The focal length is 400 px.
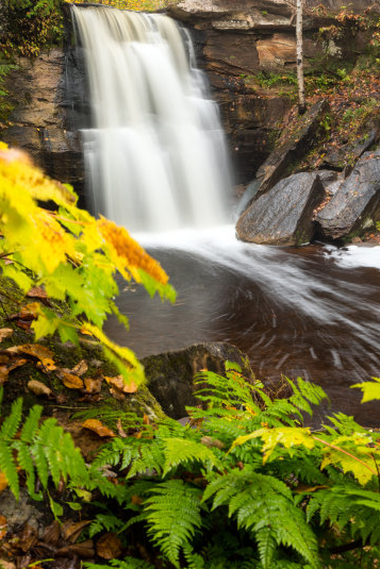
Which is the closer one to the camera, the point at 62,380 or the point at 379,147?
the point at 62,380

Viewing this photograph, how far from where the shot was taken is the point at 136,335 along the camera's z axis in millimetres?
5291

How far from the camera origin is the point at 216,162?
45.9 ft

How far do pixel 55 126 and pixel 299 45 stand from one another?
8.87 meters

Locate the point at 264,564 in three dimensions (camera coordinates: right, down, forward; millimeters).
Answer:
(194, 729, 1061)

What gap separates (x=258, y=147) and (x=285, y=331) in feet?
34.7

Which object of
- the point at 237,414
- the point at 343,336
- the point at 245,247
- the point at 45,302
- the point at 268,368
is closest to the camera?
the point at 237,414

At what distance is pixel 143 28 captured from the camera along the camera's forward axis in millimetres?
13804

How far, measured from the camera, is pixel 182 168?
13.2m

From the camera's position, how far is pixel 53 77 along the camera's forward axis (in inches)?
459

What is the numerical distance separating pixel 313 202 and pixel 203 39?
843 centimetres

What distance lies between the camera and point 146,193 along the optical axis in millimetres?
12484

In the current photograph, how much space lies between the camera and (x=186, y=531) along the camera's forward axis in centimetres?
116

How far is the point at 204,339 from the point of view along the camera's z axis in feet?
17.3

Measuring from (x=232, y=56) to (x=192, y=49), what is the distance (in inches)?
61.6

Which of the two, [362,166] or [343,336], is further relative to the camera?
[362,166]

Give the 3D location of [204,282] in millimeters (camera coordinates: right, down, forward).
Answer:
(300, -48, 7996)

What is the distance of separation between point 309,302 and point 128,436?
5690 millimetres

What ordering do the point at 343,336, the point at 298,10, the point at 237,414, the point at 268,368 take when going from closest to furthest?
the point at 237,414 → the point at 268,368 → the point at 343,336 → the point at 298,10

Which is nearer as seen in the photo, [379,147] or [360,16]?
[379,147]

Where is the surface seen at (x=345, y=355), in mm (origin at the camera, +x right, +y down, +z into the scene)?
(1967, 899, 5060)

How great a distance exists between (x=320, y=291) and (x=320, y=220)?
380 centimetres

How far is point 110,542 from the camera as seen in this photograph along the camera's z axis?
54.0 inches
